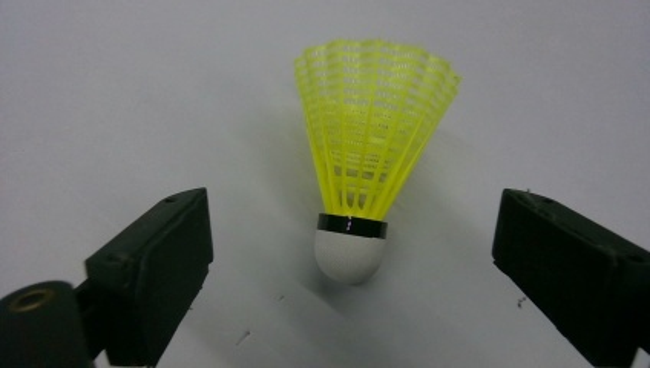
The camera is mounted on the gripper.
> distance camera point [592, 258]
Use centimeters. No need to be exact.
6 cm
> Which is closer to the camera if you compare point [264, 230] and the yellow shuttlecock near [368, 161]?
the yellow shuttlecock near [368, 161]
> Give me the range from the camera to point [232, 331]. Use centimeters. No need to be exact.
12 cm
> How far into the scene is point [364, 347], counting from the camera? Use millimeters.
126 mm
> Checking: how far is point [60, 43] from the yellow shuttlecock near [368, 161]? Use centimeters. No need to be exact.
16 cm
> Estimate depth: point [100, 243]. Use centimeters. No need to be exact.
13 cm
